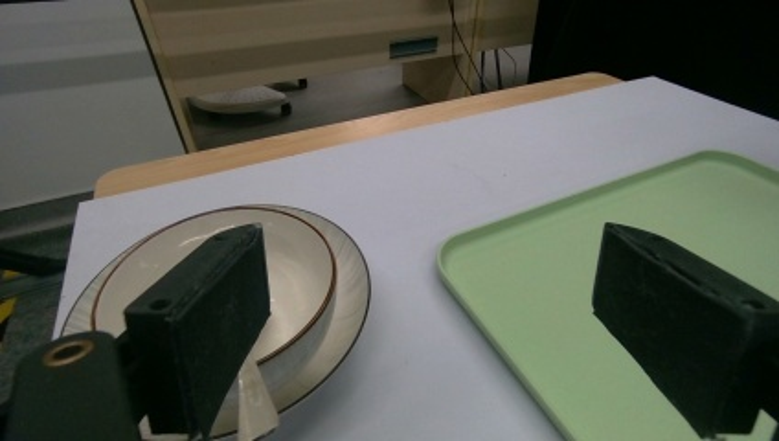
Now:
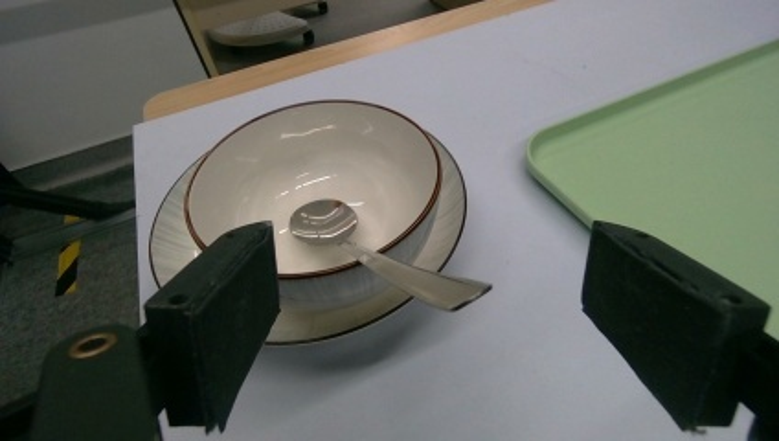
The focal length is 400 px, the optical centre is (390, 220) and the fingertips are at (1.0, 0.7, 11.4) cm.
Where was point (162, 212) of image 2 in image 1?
[82, 299]
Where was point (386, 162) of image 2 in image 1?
[298, 265]
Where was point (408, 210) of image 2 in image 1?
[312, 311]
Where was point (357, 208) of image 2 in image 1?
[272, 304]
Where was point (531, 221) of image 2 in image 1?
[434, 323]
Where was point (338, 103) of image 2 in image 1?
[263, 211]
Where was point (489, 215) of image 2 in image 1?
[397, 315]
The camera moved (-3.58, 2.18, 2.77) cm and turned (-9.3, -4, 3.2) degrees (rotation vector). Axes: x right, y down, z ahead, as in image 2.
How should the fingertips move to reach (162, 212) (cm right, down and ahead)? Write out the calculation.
In image 1: (82, 299)
Lens distortion: small
Without the rotation = (82, 299) rotated by (9.3, 4, -3.2) degrees = (133, 246)
Shift in y = 246 - 212 = 34 px
Pixels from centre = 246 - 220 = 26 px
Depth = (focal length × move down - pixels from centre × move ahead) / shift = (400 × 2.18 - 26 × 2.77) / 34 = (872 - 72.02) / 34 = 799.98 / 34 = 23.5 cm
Right of the camera = (x - centre x) × depth / focal length = (162 - 390) × 23.5 / 400 = -13.4 cm
Down from the camera = (y - centre y) × depth / focal length = (212 - 220) × 23.5 / 400 = -0.5 cm
From the fingertips = (right, down, depth) - fingertips = (-13.4, -0.5, 23.5) - (1.0, 0.7, 11.4) = (-14.4, -1.2, 12.1) cm
Would closing now pinch that exact spot? no
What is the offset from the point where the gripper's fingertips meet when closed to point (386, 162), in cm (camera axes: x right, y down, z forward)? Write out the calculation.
In image 1: (298, 265)
Lens distortion: small
Without the rotation = (298, 265) rotated by (9.3, 4, -3.2) degrees = (328, 204)
Shift in x = 328 - 386 = -58 px
Pixels from centre = 328 - 390 = -62 px
Depth = (focal length × move right - pixels from centre × move ahead) / shift = (400 × (-3.58) - (-62) × 2.77) / (-58) = (-1432 - (-171.74)) / (-58) = -1260.26 / (-58) = 21.7 cm
Right of the camera = (x - centre x) × depth / focal length = (386 - 390) × 21.7 / 400 = -0.2 cm
Down from the camera = (y - centre y) × depth / focal length = (162 - 220) × 21.7 / 400 = -3.1 cm
From the fingertips = (right, down, depth) - fingertips = (-0.2, -3.1, 21.7) - (1.0, 0.7, 11.4) = (-1.2, -3.8, 10.3) cm
Would closing now pinch that exact spot? no
